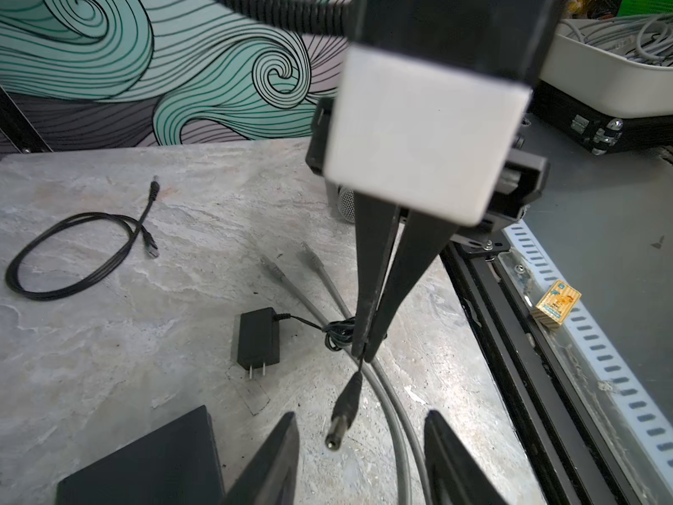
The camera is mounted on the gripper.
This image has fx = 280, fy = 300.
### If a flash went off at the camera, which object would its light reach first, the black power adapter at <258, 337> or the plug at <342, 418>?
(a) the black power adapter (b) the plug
b

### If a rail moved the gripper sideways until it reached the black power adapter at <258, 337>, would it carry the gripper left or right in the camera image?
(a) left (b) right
a

